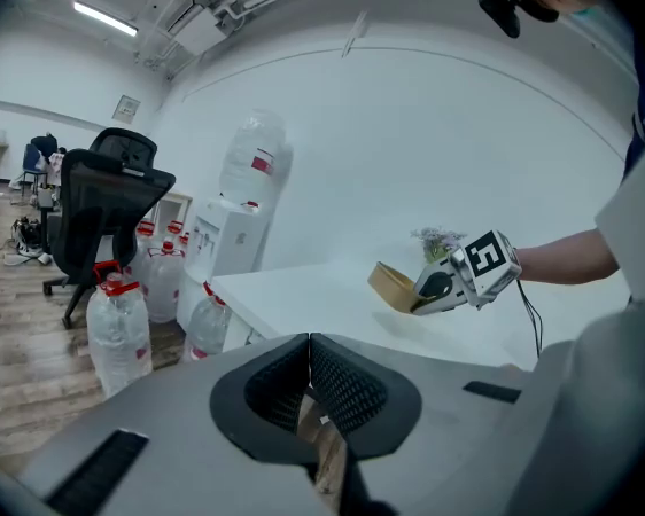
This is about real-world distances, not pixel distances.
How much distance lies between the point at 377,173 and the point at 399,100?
0.46 metres

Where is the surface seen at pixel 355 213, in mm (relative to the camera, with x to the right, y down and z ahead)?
(152, -203, 783)

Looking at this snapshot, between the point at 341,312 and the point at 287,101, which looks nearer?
the point at 341,312

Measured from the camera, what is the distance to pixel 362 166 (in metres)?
0.76

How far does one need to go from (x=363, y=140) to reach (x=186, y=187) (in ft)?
5.52

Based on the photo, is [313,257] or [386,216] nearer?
[386,216]

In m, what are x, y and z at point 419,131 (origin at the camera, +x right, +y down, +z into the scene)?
(0.468, -0.588, 0.655)

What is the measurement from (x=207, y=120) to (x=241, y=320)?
213.1cm

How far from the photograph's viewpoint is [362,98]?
0.74 meters

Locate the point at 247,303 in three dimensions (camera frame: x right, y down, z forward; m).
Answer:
(-0.114, 0.071, 0.249)

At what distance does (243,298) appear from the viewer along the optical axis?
0.842 ft

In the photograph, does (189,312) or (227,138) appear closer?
(189,312)

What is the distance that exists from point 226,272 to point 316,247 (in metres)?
0.47

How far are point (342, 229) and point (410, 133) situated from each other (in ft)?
1.88

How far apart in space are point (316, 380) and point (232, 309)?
20.0cm

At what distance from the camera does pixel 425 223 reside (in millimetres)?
676

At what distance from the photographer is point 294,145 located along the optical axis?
894mm

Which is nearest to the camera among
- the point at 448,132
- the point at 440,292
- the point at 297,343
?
the point at 297,343

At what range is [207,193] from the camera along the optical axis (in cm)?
121.5

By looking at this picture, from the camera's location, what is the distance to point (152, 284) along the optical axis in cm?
74.6

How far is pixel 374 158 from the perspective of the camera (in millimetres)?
740

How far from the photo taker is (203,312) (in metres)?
0.62

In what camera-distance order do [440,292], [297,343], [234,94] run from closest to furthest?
[297,343] < [440,292] < [234,94]
